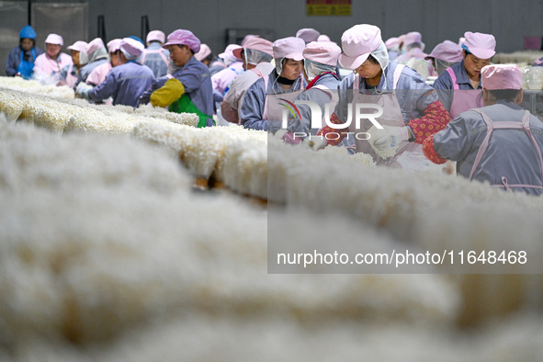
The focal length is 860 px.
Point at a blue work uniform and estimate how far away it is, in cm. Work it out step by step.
Pixel: (403, 92)
Opposite edges: (339, 93), (435, 92)
Span in the image = √((435 − 339)² + (93 − 92)²) = 96 px
Actual span ≈ 50.6 cm
Depth = focal length × actual span / span in the image = 860 × 50.6 / 96 = 453.3 cm
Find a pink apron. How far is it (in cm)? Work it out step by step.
Pixel: (277, 106)
Opposite edges: (268, 130), (300, 81)
Span in the image = √((300 − 268)² + (130 − 81)²) = 59 px
Actual span ≈ 30.3 cm
Depth = focal length × actual span / span in the image = 860 × 30.3 / 59 = 441.7 cm
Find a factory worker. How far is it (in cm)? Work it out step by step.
Pixel: (387, 94)
Opposite edges: (345, 31), (420, 154)
Span in the image = √((420 − 345)² + (154 − 31)²) = 144 px
Actual span ≈ 75.9 cm
Depth = focal length × actual span / span in the image = 860 × 75.9 / 144 = 453.3 cm
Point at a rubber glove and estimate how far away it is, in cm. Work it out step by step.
Pixel: (391, 138)
Opposite edges: (375, 146), (406, 130)
Span in the image = √((406 − 375)² + (146 − 130)²) = 35 px
Actual span ≈ 15.8 cm
Depth = focal length × actual span / span in the image = 860 × 15.8 / 35 = 388.2 cm
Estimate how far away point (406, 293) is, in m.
2.27
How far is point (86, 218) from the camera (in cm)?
233.1
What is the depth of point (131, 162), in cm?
251.9
